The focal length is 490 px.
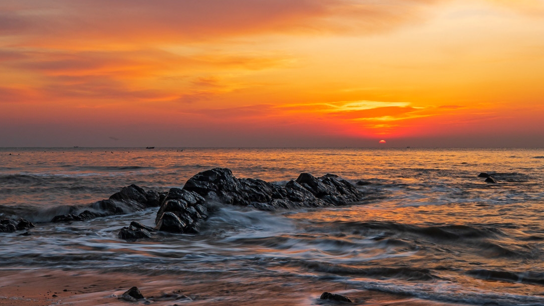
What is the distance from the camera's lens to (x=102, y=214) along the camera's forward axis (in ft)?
56.7

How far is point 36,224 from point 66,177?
19998mm

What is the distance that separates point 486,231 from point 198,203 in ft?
28.3

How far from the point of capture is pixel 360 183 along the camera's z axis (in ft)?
96.5

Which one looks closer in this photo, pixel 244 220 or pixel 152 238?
pixel 152 238

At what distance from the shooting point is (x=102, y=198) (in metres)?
23.2

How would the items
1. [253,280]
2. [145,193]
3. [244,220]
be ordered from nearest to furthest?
1. [253,280]
2. [244,220]
3. [145,193]

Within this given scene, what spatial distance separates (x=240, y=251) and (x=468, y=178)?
2829cm

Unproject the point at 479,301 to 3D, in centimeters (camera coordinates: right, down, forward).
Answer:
(289, 208, 682)

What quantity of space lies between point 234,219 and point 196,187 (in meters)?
2.76

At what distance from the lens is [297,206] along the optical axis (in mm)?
19524

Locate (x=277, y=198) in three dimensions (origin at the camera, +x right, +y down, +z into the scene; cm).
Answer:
(23, 180, 1936)

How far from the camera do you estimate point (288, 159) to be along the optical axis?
73281 mm

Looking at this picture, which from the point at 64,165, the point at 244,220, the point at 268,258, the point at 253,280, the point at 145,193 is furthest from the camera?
the point at 64,165

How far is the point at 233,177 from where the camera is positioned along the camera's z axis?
1963cm

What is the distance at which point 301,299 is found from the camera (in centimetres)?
700

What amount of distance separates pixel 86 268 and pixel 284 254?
160 inches

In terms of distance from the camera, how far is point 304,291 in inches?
295

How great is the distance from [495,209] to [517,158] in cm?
6453

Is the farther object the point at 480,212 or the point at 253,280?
the point at 480,212

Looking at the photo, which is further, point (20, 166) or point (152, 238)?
point (20, 166)

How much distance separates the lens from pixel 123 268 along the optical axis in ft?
30.3

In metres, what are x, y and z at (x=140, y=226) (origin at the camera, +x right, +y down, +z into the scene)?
(-3.61, 2.02, 13.38)
